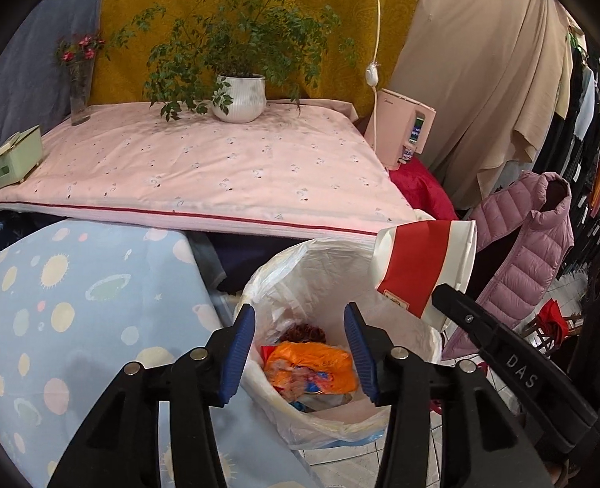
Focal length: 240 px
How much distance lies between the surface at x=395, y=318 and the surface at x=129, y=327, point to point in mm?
366
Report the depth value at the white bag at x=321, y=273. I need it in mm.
363
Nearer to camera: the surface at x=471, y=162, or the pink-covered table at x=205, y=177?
pink-covered table at x=205, y=177
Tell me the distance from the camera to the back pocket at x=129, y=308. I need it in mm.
no back pocket in this image
